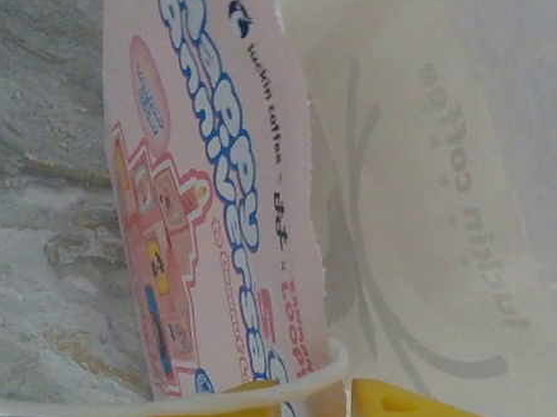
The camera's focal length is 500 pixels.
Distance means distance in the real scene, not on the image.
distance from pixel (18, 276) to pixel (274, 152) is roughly 30 cm
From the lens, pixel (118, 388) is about 34 cm away.
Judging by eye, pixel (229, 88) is 11 cm from the camera.
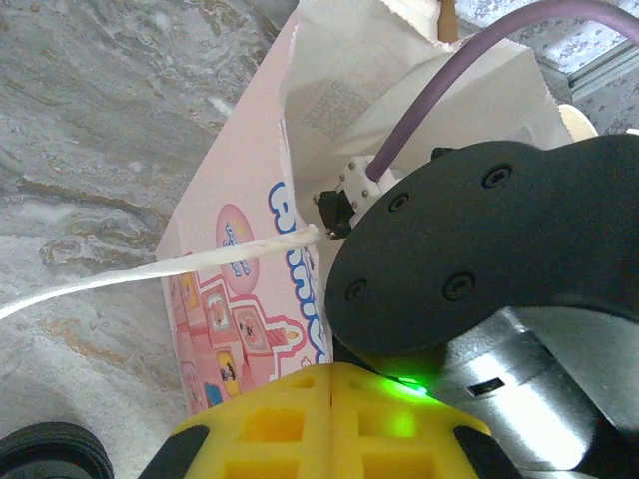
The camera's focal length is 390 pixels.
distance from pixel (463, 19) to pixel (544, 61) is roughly 22 cm
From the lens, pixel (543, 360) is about 7 cm away.
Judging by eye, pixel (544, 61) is 77 cm from the camera.
